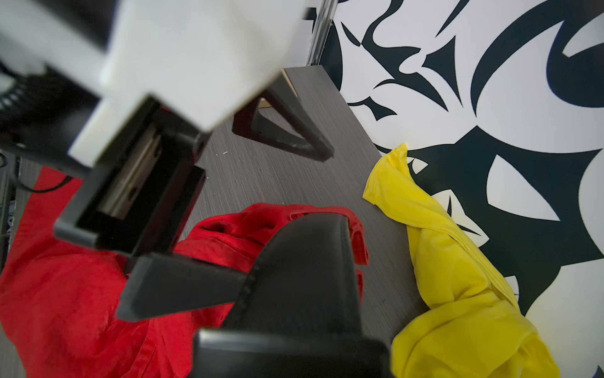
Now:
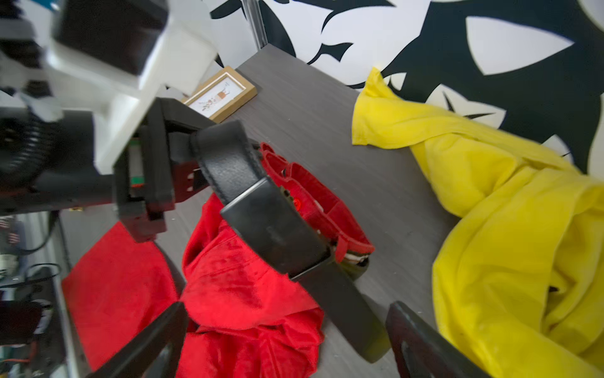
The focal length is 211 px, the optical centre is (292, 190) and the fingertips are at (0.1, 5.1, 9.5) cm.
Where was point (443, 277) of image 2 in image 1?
[397, 354]
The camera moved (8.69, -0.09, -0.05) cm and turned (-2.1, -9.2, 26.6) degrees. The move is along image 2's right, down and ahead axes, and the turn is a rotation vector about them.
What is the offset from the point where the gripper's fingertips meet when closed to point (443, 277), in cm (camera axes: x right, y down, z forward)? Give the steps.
In image 1: (397, 354)
Lens distortion: small
With the camera's turn undone = (397, 354) rotated by (2.1, 9.2, -26.6) degrees = (510, 284)
Parallax in x = 510 − 443 = 67 px
Pixels from centre = 510 − 292 = 218 px
Depth = (focal length × move right − pixels from centre × move ahead) / parallax = (211 × 8.69 − 218 × (-0.05)) / 67 = (1833.59 − (-10.9)) / 67 = 1844.49 / 67 = 27.5 cm
Right of the camera ≈ 19.8 cm
Down from the camera ≈ 10.6 cm
From the fingertips = (right, down, depth) − fingertips = (19.8, 10.6, 27.5) − (0.1, 5.1, 9.5) = (19.7, 5.5, 18.0) cm
Between the fingers? no
